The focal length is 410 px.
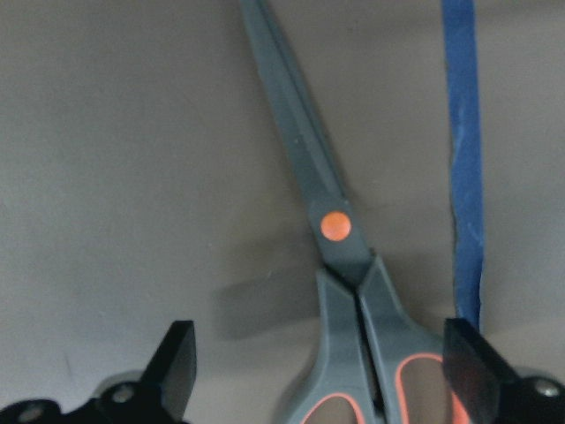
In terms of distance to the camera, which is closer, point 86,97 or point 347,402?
point 86,97

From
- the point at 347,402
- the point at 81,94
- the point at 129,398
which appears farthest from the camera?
the point at 347,402

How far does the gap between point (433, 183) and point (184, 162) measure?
85 mm

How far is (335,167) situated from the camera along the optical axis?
13.8 cm

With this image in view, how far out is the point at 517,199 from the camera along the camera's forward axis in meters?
0.141

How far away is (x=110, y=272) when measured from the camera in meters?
0.147

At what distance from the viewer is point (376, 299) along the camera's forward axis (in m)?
0.141

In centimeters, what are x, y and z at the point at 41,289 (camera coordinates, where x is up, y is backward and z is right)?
(-2.9, -14.8, -8.9)

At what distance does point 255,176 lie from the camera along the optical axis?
139mm

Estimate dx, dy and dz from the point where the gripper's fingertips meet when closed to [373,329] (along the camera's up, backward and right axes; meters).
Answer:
(0.017, 0.019, 0.018)

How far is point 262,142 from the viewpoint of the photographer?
0.136 metres

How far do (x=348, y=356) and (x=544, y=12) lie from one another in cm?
12.9

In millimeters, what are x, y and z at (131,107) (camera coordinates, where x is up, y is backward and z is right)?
(34, -134, -51)

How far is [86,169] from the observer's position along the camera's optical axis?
13.8 cm

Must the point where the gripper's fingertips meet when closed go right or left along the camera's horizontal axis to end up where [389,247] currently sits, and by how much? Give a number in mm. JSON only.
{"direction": "right", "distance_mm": 25}

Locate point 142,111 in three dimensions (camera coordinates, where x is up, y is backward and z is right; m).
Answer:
(0.033, -0.134, -0.047)

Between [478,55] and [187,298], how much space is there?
0.128m

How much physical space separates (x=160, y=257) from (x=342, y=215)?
0.066 m

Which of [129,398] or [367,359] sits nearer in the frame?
[129,398]

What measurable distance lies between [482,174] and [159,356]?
12.0 centimetres

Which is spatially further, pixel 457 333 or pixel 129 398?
pixel 457 333

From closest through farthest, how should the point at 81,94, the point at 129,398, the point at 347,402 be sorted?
the point at 129,398
the point at 81,94
the point at 347,402

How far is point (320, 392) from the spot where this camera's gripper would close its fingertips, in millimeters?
13

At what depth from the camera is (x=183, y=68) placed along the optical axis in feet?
0.430

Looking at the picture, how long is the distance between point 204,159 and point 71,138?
0.044 meters

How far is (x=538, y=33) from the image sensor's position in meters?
0.129
